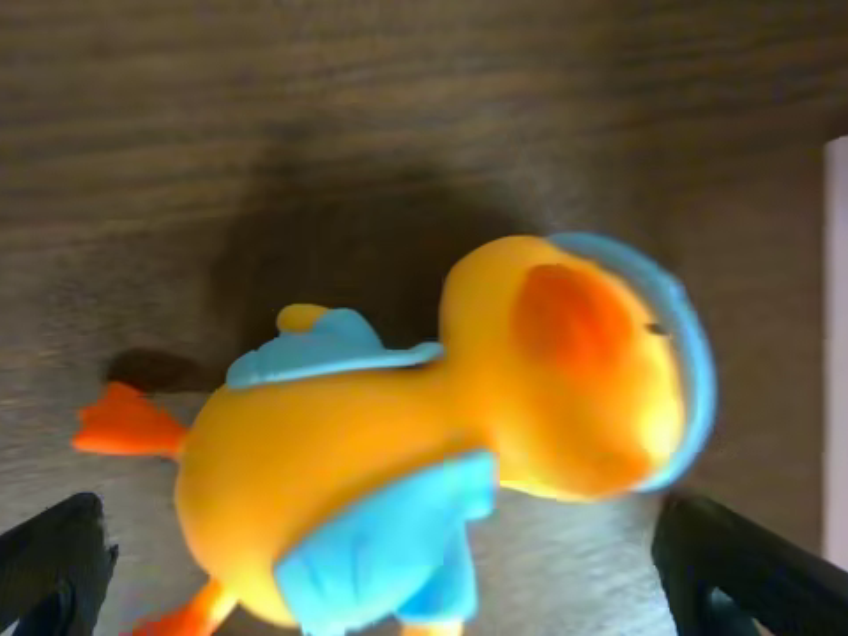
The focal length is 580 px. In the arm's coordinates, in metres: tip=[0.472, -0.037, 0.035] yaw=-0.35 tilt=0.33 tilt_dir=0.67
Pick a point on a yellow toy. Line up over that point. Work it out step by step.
Yellow toy: pixel (357, 440)
Going straight down, the gripper lands at: (381, 522)
Gap right in the picture ≈ -0.005 m
Gap up in the picture ≈ 0.015 m
Picture right, in the arm's axes = (cos(yaw), sin(yaw)) = (cos(-0.35), sin(-0.35)) = (0.939, -0.343)
Picture up, in the arm's axes = (-sin(yaw), cos(yaw)) = (0.343, 0.939)
Move = gap right × picture right + gap up × picture up = -0.005 × (0.939, -0.343) + 0.015 × (0.343, 0.939) = (0.000, 0.016) m
Goal = tip + move = (0.472, -0.037) + (0.000, 0.016) = (0.472, -0.021) m
Length of the move = √(0.000² + 0.016²) = 0.016 m
Lined up before moving (within 0.02 m)? 0.016 < 0.02, so yes
